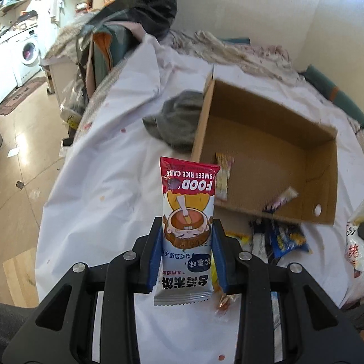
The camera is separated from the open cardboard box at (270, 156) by three hundred twenty-five millimetres.
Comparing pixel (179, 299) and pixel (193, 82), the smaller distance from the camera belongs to pixel (179, 299).
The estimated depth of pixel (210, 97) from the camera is two hundred nineteen millimetres.
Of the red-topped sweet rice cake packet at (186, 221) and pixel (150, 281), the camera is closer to pixel (150, 281).
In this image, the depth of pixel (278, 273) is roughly sixty-seven millimetres.
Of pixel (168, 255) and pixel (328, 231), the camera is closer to pixel (168, 255).
